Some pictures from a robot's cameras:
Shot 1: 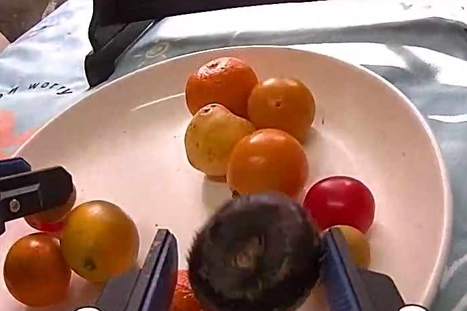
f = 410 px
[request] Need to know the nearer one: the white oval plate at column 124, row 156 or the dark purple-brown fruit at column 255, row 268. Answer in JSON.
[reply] {"result": "dark purple-brown fruit"}
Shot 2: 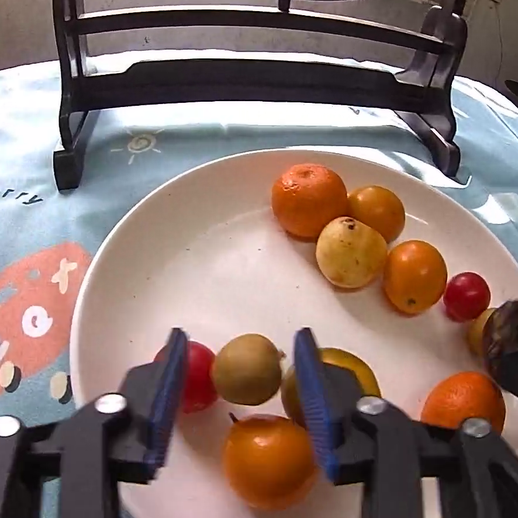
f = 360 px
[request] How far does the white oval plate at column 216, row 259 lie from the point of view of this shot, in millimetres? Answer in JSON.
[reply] {"result_mm": 203}
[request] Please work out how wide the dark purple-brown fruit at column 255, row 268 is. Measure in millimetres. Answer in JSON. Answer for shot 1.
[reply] {"result_mm": 39}
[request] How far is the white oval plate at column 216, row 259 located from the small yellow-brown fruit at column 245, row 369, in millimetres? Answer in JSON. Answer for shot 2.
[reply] {"result_mm": 101}
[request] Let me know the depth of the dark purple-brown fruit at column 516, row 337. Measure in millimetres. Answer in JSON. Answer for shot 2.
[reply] {"result_mm": 114}
